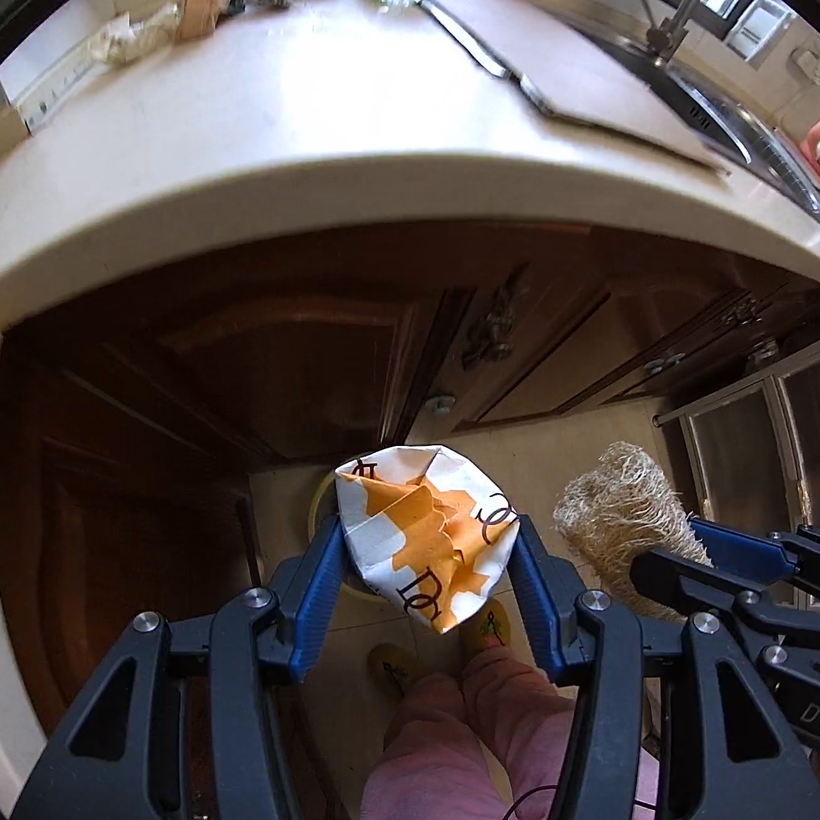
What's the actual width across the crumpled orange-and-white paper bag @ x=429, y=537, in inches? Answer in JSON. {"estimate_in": 2.3}
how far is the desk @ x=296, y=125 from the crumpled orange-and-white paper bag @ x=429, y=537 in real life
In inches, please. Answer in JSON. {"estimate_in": 6.5}
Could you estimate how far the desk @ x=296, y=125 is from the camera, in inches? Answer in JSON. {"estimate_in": 4.7}
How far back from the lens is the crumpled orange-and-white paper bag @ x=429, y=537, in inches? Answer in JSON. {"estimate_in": 4.0}
